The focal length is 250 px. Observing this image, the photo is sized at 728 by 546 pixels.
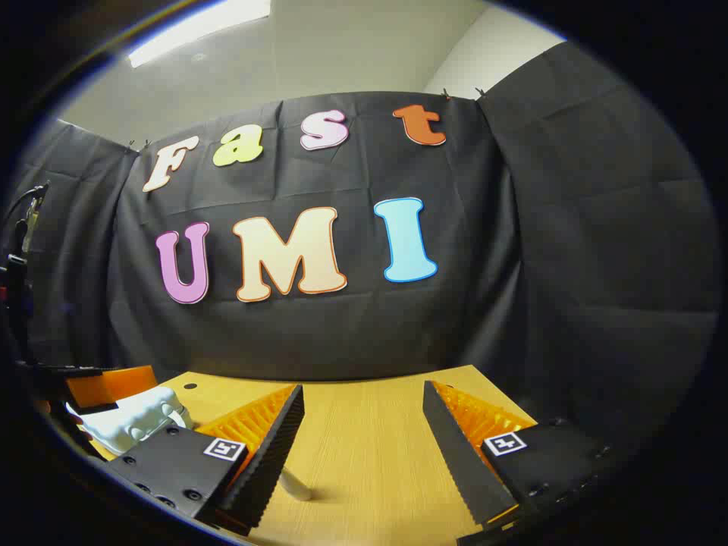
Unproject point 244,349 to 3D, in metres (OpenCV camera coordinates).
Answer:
(-0.416, 0.299, 0.735)

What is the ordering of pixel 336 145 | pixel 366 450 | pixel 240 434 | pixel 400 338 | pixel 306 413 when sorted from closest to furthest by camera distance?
pixel 240 434, pixel 366 450, pixel 306 413, pixel 400 338, pixel 336 145

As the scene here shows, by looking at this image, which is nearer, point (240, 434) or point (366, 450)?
point (240, 434)

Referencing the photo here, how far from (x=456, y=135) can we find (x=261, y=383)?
1.342 meters

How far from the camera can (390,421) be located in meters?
0.481

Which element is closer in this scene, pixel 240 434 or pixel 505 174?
pixel 240 434

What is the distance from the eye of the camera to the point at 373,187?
0.798 meters

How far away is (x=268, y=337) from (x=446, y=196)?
2.670ft

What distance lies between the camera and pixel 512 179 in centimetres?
76.3

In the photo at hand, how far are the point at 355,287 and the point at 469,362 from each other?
498 millimetres

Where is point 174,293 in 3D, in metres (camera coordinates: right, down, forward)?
(-0.732, 0.086, 0.730)

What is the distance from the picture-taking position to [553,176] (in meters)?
0.567

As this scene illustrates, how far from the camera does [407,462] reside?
0.321 meters

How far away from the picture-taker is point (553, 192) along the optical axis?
58.0 centimetres

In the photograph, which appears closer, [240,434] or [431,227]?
[240,434]

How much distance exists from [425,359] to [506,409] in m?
0.351

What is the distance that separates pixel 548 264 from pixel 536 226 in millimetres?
157

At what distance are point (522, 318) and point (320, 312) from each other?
71.8 cm

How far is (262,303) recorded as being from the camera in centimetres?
73.9

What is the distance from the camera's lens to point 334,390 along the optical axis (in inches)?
26.22

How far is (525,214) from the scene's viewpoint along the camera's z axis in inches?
28.44

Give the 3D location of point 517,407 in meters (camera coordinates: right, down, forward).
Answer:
(0.367, 0.358, 0.407)

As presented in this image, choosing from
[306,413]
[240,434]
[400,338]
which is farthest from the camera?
[400,338]
